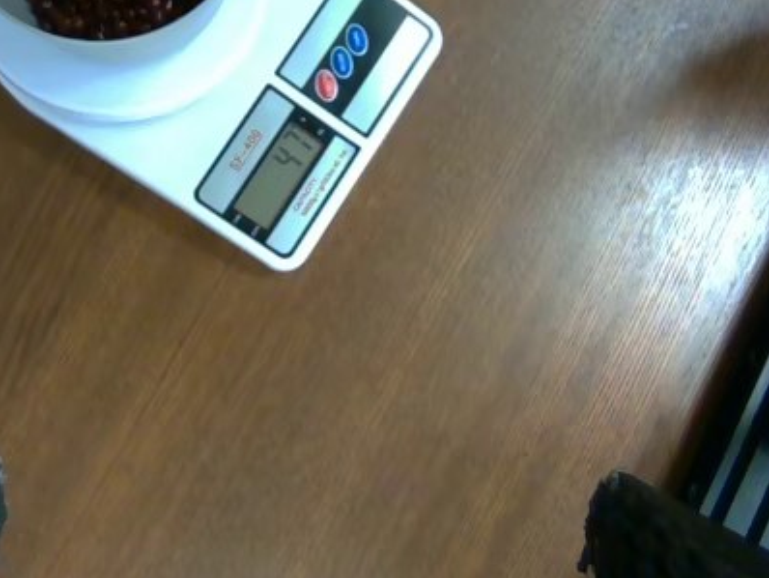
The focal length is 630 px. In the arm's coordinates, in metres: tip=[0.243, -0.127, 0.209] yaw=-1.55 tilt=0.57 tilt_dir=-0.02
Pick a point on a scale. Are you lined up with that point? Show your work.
Scale: pixel (242, 122)
Going straight down, the gripper lands at: (291, 398)
Error right in the image ≈ -0.025 m
Error up in the image ≈ 0.133 m
Image right, in the arm's axes = (cos(yaw), sin(yaw)) = (cos(-1.55), sin(-1.55)) = (0.021, -1.000)
Image up, in the arm's axes = (-sin(yaw), cos(yaw)) = (1.000, 0.021)
Move = error right * image right + error up * image up = -0.025 * (0.021, -1.000) + 0.133 * (1.000, 0.021) = (0.132, 0.028) m
New position = tip + move = (0.243, -0.127) + (0.132, 0.028) = (0.375, -0.099) m
Distance to move = sqrt(0.132^2 + 0.028^2) = 0.135 m
Lined up (within 0.02 m)? 0.135 >= 0.02, so no
